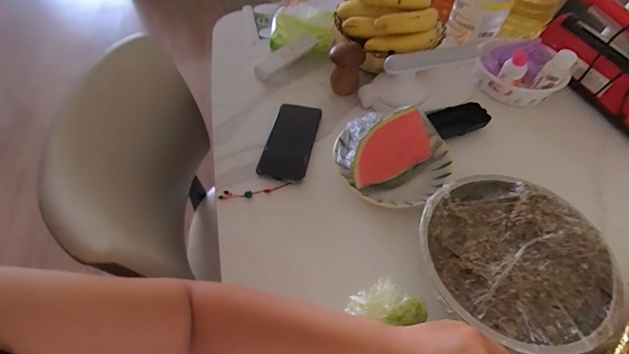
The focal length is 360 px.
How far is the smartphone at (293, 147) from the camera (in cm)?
60.5
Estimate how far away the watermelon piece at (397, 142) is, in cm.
54.3
